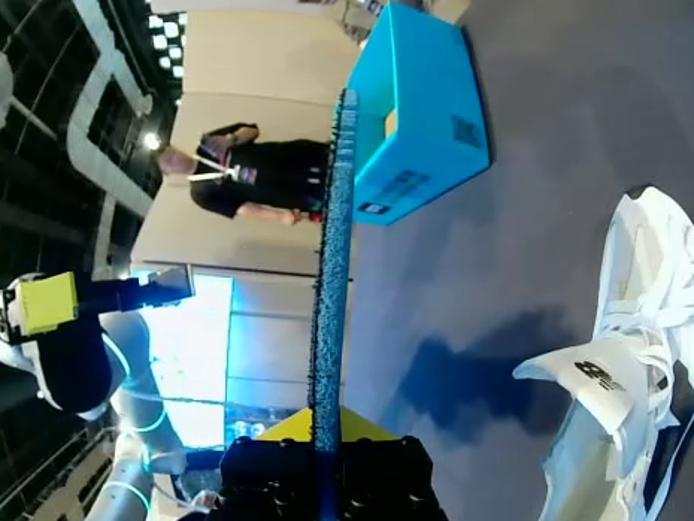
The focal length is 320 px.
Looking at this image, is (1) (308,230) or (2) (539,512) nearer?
(2) (539,512)

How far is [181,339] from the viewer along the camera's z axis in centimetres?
160.0

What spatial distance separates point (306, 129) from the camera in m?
2.249

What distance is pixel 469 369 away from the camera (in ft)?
1.233

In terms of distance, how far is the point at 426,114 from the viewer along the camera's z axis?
1.169 feet

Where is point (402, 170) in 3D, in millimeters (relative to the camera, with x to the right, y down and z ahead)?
(79, -129, 435)

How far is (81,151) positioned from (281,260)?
3.652 meters

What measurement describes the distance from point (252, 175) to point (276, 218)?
0.308 metres

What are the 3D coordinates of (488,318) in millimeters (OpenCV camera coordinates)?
(177, 69, 359)

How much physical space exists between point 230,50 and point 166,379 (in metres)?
2.305

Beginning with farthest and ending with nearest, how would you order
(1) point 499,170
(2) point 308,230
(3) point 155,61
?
(3) point 155,61, (2) point 308,230, (1) point 499,170

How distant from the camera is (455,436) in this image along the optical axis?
367 mm

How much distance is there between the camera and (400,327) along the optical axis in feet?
1.945

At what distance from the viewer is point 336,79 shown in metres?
2.179

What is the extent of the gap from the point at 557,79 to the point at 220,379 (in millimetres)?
1906

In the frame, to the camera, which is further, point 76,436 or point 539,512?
point 76,436

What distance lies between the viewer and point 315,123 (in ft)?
7.503

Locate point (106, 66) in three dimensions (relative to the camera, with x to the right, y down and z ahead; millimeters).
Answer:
(-3382, -2994, 2914)

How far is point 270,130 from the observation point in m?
2.172

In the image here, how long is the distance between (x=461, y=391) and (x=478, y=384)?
0.037 meters

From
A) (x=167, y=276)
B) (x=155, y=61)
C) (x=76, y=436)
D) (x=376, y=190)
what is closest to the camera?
(x=167, y=276)

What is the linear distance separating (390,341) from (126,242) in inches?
209.35

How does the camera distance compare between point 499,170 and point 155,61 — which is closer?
point 499,170
